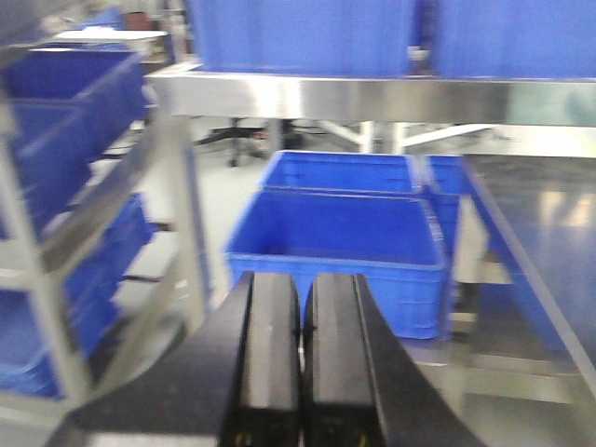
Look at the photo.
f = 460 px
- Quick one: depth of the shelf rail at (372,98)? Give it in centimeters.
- 65 centimeters
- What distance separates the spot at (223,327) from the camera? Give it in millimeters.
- 89 millimeters
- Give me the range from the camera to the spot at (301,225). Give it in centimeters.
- 115 centimeters
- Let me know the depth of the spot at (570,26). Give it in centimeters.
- 64 centimeters
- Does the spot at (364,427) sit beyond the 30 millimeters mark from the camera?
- yes
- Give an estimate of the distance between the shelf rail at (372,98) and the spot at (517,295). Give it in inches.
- 14 inches
